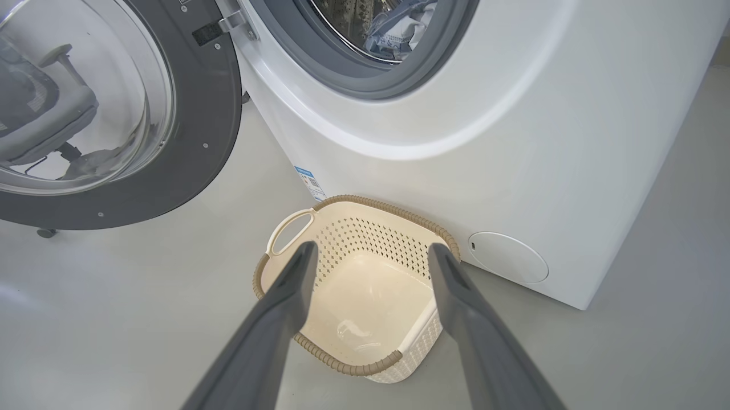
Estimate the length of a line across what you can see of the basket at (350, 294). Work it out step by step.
Real size ~ 22.5 cm
Edges: (320, 359), (392, 206)
Apparent size = sqrt((392 - 320)**2 + (359 - 206)**2) = 169 px
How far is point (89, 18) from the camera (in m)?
0.289
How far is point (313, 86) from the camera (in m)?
0.397
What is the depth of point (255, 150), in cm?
103.3
